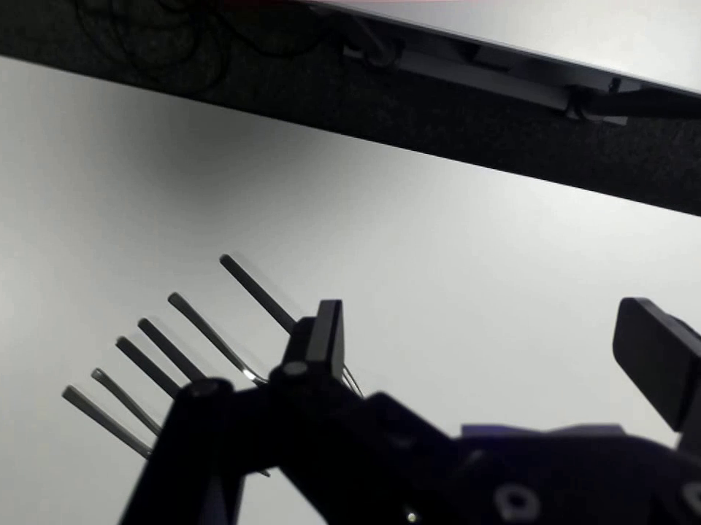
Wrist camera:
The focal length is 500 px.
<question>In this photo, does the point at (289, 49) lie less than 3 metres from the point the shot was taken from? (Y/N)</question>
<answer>Y</answer>
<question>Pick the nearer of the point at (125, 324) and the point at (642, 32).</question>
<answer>The point at (642, 32)</answer>
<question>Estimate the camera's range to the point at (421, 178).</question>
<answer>0.449 metres</answer>
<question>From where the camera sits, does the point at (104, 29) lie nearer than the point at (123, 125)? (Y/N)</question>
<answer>N</answer>
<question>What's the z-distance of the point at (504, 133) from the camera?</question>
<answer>1.124 metres</answer>
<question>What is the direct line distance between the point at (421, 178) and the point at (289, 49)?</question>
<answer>0.839 metres</answer>
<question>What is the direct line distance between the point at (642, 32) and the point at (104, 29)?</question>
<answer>1.215 metres</answer>
